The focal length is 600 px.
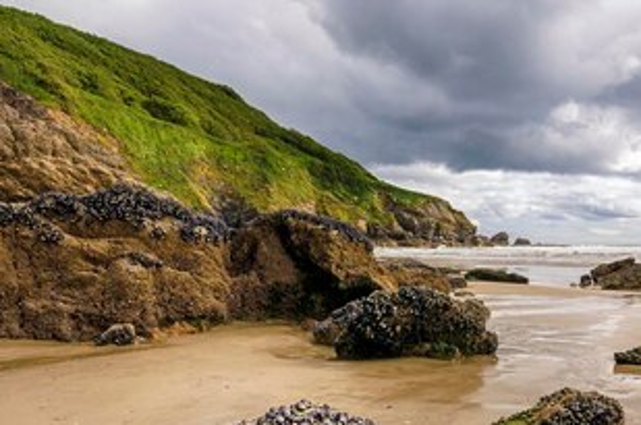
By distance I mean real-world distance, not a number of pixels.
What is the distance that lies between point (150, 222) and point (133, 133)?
154ft

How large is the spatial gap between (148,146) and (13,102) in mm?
39546

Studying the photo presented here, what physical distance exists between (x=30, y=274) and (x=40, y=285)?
22 centimetres

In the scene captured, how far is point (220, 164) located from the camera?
6588cm

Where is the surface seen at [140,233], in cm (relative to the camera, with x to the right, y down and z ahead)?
(-303, 42, 1144)

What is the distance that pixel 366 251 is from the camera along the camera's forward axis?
503 inches

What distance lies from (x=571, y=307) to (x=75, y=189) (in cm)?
1367

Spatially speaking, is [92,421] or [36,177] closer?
[92,421]

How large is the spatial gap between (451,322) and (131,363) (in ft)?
14.1

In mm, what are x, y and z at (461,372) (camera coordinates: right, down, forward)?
(1844, 2097, 7494)

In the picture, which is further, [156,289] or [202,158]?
[202,158]

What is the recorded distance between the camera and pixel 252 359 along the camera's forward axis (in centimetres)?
848

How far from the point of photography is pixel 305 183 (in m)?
80.8

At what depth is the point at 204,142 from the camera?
67148 mm

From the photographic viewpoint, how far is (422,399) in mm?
6208

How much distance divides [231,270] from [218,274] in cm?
56

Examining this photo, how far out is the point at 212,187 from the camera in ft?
202

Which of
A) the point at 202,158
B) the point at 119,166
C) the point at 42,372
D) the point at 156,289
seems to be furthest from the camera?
the point at 202,158

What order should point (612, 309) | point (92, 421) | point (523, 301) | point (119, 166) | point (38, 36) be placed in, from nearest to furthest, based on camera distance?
point (92, 421)
point (612, 309)
point (523, 301)
point (119, 166)
point (38, 36)

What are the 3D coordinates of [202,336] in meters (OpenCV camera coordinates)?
(-1.90, 2.13, 10.60)

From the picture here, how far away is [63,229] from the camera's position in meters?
11.1

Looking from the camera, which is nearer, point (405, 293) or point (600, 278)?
point (405, 293)

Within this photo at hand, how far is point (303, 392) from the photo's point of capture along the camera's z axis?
21.3ft
